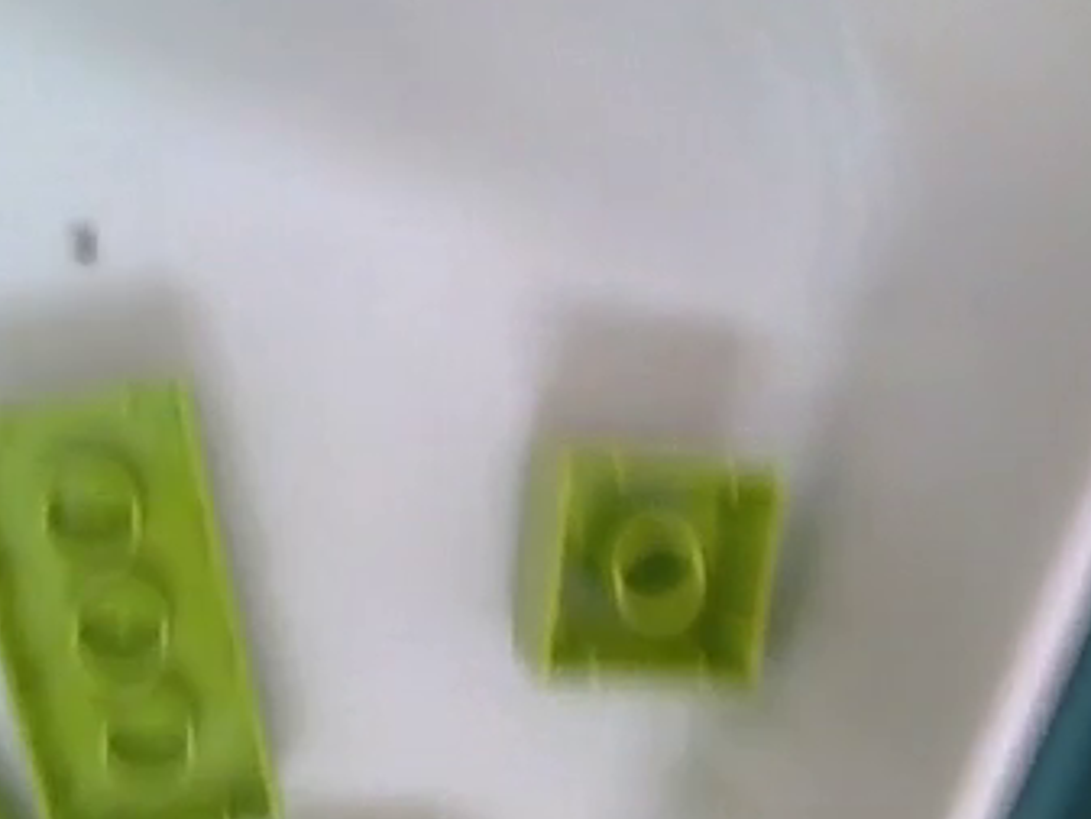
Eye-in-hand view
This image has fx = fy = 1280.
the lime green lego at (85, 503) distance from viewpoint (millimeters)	165
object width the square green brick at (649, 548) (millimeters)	35
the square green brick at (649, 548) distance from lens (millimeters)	175
